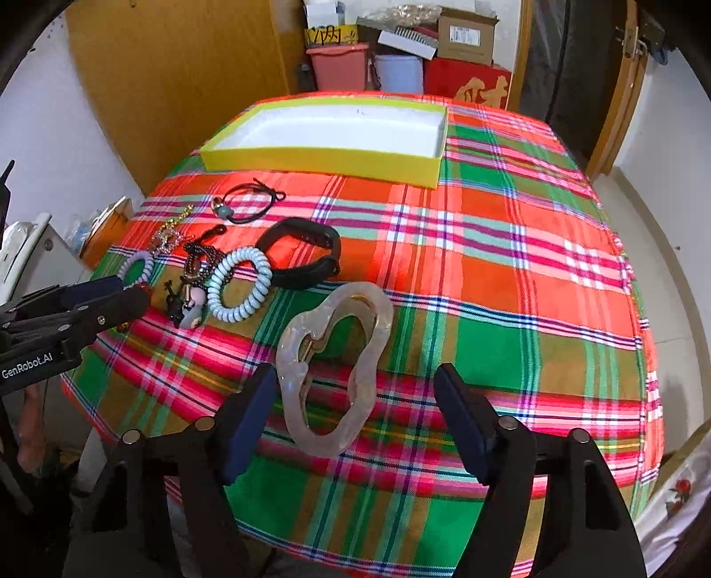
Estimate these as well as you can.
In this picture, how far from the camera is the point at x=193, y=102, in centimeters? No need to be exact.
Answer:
60 cm from the camera.
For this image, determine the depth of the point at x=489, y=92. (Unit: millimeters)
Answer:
Maybe 827 mm.
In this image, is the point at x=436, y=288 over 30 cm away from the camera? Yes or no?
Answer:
no
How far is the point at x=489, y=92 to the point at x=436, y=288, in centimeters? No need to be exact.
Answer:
roughly 123 cm
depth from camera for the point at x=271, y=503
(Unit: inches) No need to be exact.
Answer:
Roughly 4 in from the viewpoint.
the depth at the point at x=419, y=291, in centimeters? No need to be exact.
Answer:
Roughly 17 cm.
